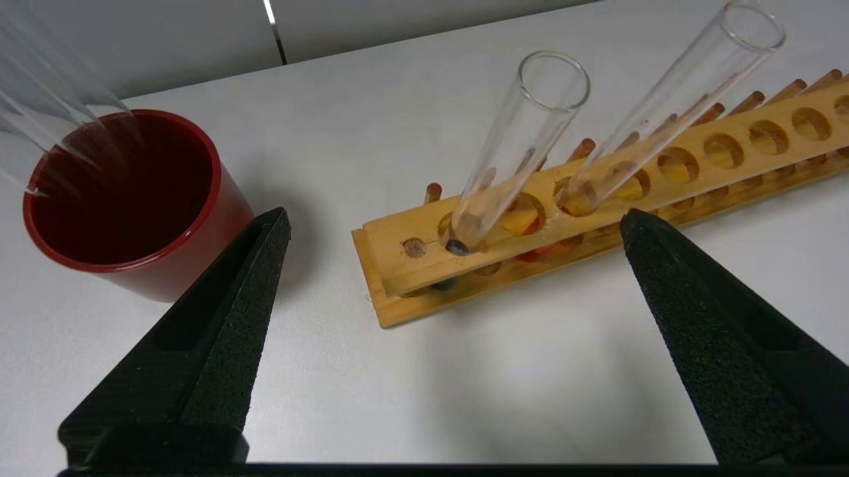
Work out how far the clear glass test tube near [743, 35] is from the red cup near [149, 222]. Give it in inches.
11.1
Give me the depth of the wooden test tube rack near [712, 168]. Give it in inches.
8.5
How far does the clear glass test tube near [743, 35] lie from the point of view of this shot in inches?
4.4
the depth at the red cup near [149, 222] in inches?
9.7
